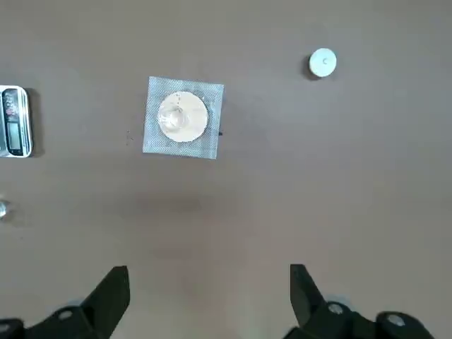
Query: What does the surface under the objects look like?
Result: Smooth, plain and greyish-brown.
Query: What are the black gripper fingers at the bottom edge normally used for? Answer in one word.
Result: Grasping
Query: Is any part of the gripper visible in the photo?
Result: Yes, two black fingers.
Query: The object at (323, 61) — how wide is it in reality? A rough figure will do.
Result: 5 cm
